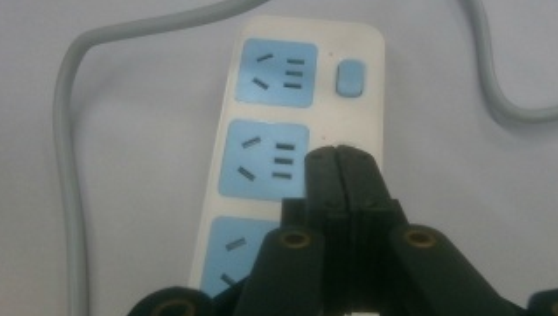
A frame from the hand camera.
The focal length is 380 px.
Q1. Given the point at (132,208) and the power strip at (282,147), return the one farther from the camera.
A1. For the point at (132,208) versus the power strip at (282,147), the deeper object is the point at (132,208).

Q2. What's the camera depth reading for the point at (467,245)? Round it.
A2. The camera's distance to the point at (467,245) comes out to 17 centimeters.

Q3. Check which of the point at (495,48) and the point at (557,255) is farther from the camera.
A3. Between the point at (557,255) and the point at (495,48), the one that lies farther from the camera is the point at (495,48).

